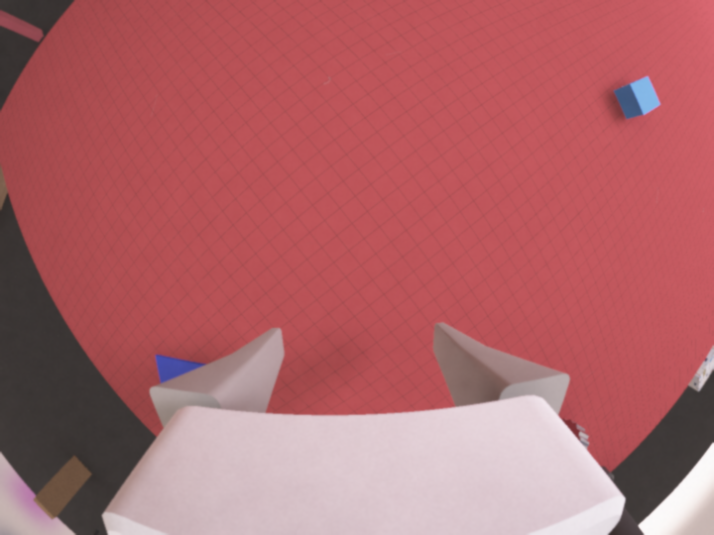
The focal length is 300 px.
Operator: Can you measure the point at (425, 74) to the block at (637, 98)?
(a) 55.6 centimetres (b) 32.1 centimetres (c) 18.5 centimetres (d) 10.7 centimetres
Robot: (c) 18.5 centimetres
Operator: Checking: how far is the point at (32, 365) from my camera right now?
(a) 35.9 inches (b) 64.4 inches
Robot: (a) 35.9 inches
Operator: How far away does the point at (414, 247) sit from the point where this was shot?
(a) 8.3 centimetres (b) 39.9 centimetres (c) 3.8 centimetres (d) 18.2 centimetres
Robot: (d) 18.2 centimetres
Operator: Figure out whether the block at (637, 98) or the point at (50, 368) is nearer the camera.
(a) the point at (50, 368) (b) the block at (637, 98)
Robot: (b) the block at (637, 98)
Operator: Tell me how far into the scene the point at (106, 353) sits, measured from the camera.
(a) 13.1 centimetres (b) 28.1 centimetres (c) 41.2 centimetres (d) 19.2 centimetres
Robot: (d) 19.2 centimetres
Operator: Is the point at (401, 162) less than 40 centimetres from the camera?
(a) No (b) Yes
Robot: (b) Yes
